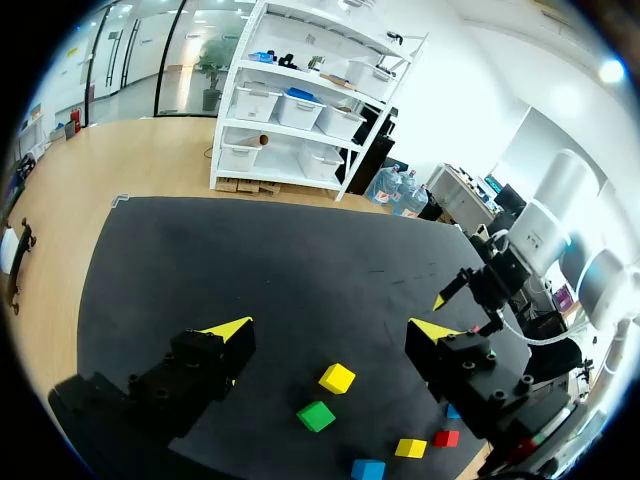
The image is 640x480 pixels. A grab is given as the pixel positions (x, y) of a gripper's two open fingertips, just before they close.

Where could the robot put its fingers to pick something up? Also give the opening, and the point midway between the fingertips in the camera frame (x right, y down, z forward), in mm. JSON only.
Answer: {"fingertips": [[317, 368], [349, 390]], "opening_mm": 54, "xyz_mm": [5, 178, 235]}

